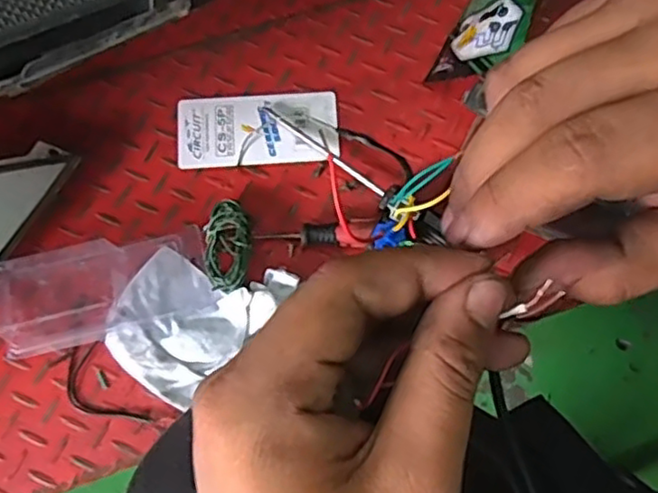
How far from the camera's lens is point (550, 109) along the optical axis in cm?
17.7

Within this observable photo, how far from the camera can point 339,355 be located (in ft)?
0.559

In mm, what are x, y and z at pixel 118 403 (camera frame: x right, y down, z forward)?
(-175, 131, 556)

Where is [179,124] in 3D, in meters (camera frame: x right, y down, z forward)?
(-0.139, -0.114, 0.626)

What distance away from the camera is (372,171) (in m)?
0.605

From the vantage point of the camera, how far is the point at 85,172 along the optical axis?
61.5 cm

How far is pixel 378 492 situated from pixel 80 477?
0.453 meters

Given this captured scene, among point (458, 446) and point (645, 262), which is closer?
point (458, 446)

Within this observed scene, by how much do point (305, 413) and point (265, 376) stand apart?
1.3 cm

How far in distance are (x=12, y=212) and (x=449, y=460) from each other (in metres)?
0.504

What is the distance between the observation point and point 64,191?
60.9 centimetres

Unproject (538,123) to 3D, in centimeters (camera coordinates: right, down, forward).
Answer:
(5.7, -3.3, 17.9)

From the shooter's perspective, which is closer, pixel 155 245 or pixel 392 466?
pixel 392 466

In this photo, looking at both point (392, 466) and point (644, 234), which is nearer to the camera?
point (392, 466)

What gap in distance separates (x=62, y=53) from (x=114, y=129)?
280mm

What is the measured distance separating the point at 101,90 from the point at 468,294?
1.777 feet

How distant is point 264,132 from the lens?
0.617m

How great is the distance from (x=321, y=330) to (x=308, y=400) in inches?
0.71

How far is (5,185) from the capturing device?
1.851 ft

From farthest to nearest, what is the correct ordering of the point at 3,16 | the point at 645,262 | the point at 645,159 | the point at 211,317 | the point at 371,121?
the point at 371,121
the point at 211,317
the point at 3,16
the point at 645,262
the point at 645,159

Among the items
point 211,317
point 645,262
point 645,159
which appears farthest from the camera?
point 211,317

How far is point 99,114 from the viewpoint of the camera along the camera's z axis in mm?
630

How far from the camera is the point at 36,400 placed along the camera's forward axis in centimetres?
56.0
